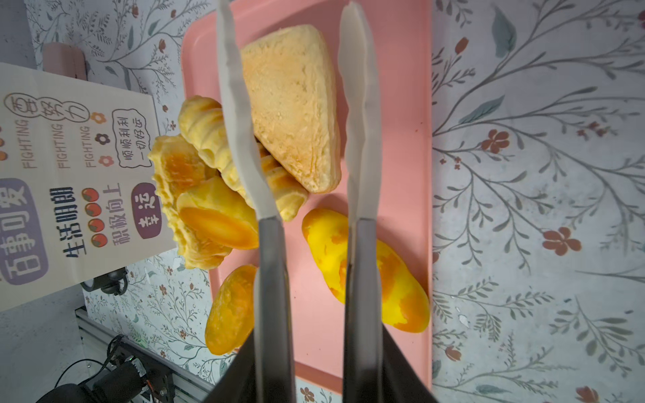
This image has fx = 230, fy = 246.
If you stood in front of the camera looking at it, would the ragged orange pastry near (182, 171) be on your right?
a: no b: yes
Answer: b
Turning the photo upside down by spinning it 180 degrees, on which side would the ragged orange pastry appear, right or left?
a: left b: right
Answer: b
